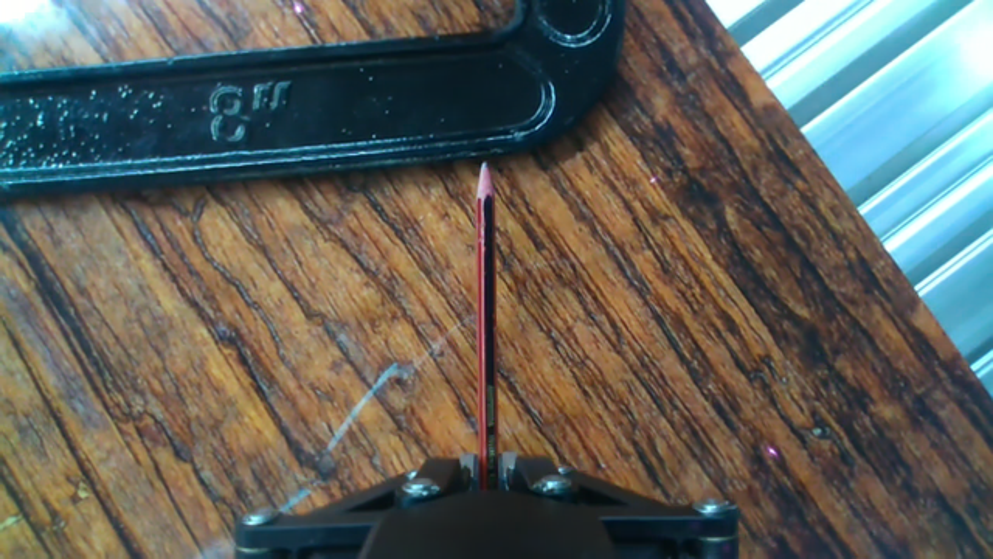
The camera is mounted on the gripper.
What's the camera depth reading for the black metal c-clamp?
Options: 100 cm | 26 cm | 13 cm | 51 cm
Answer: 26 cm
